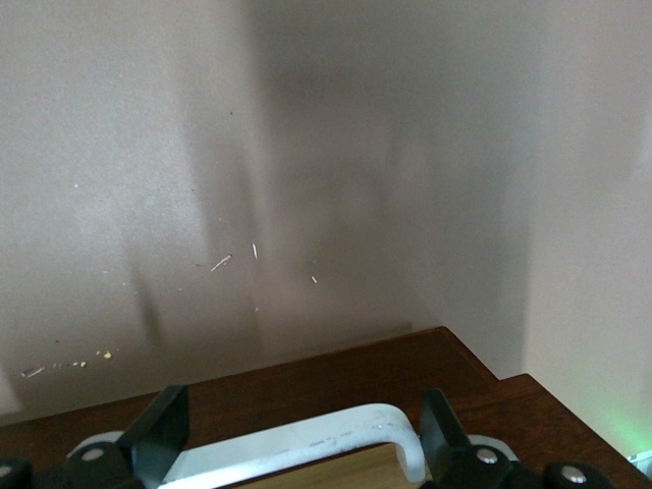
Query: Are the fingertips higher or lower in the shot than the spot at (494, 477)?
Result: Higher
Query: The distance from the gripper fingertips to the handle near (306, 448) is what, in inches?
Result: Around 1.2 in
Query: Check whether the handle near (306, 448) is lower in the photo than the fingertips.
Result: Yes
